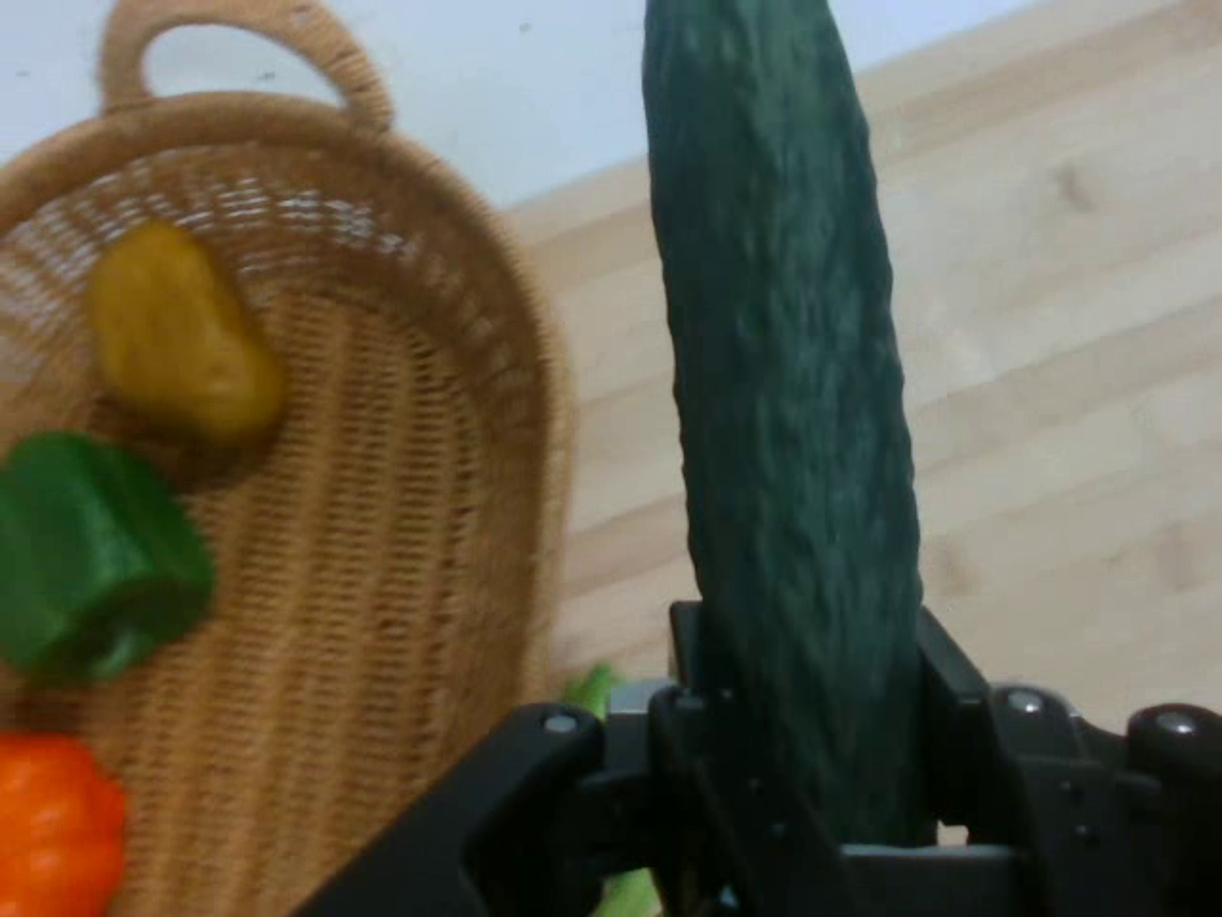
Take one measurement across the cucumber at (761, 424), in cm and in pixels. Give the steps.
Physical span ≈ 2.9 cm
Edges: (681, 433), (904, 408)
Span in pixels = √((904 − 681)² + (433 − 408)²) = 224 px
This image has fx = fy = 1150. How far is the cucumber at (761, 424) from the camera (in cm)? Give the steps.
Depth = focal length × physical span ÷ span in pixels = 1150 × 2.9 ÷ 224 = 14.9 cm
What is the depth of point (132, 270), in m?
0.42
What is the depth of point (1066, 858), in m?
0.10
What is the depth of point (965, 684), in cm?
14.3
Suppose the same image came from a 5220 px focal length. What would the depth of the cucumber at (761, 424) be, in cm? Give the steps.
Depth = focal length × physical span ÷ span in pixels = 5220 × 2.9 ÷ 224 = 67.6 cm
